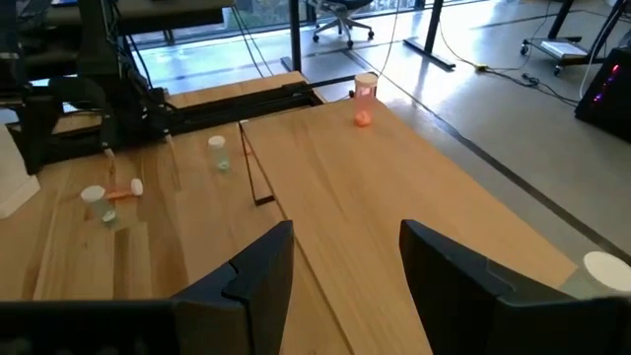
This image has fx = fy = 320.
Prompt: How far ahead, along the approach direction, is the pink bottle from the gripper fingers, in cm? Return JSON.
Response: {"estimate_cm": 30}

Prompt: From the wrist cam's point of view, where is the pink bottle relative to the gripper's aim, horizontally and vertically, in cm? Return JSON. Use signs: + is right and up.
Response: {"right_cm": 4, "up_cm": 3}

